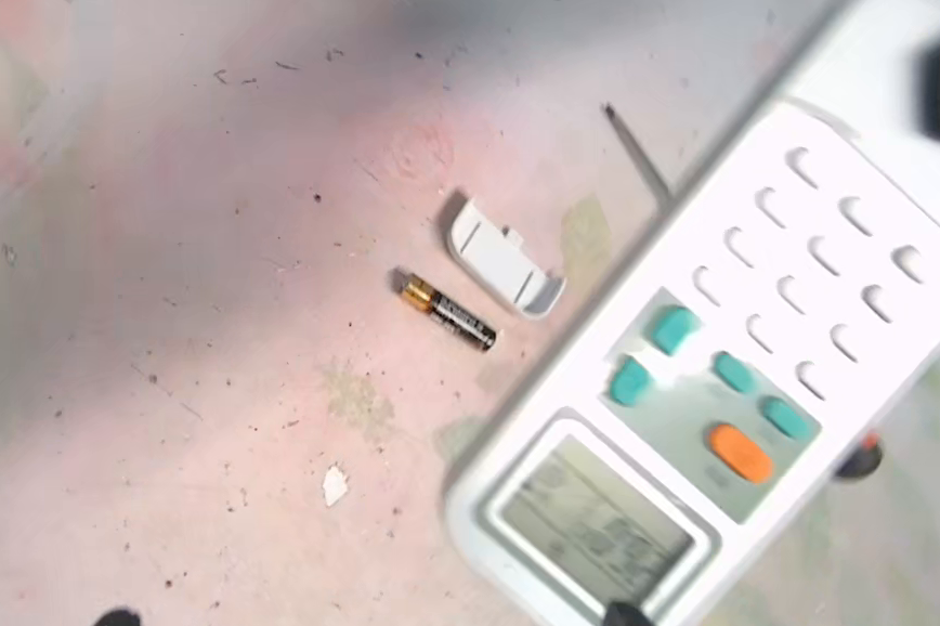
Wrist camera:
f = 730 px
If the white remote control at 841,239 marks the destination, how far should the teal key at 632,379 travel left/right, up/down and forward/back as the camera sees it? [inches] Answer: right by 1.6 inches / up by 1.0 inches / back by 0.1 inches
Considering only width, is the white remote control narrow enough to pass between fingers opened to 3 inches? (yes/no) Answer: yes
